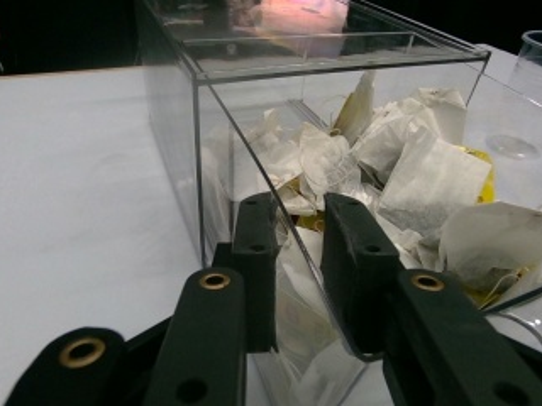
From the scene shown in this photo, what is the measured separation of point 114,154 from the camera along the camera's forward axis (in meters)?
0.288

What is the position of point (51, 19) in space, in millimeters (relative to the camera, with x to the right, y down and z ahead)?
(-914, -766, 1500)

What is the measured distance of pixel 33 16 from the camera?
1509mm

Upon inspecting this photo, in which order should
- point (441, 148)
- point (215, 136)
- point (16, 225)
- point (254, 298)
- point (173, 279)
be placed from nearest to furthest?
point (254, 298) → point (215, 136) → point (441, 148) → point (173, 279) → point (16, 225)

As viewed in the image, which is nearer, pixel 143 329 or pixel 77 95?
pixel 143 329

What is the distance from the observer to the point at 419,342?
6.1 cm

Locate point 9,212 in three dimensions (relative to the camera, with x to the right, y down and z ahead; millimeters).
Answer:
(-168, 6, 231)

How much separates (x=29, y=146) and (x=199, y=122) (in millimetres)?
221

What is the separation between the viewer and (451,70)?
189 millimetres

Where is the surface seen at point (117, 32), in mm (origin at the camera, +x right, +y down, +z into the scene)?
(-625, -694, 1477)

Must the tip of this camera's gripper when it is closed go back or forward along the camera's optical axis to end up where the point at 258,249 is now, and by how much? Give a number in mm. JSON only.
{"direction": "back", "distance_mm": 33}

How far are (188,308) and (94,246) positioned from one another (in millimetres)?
177

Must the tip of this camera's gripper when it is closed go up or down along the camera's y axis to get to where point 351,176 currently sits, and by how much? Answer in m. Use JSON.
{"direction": "up", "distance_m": 0.020}

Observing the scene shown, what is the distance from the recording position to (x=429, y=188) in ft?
0.547

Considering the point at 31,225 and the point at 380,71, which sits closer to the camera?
the point at 380,71

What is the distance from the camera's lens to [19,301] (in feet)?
0.599

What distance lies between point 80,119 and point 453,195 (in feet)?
1.012

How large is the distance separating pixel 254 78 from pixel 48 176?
19.9 centimetres

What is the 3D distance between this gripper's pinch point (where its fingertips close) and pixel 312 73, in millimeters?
74

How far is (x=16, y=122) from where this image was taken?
1.030ft

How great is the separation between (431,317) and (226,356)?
0.113 feet

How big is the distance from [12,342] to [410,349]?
18.1cm

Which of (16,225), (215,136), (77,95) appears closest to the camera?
(215,136)

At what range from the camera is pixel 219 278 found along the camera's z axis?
0.238 ft

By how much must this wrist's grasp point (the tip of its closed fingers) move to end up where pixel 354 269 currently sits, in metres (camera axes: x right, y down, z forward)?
(0.010, 0.006, -0.037)

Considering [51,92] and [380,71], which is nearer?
[380,71]

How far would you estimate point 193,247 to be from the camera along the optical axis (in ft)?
0.722
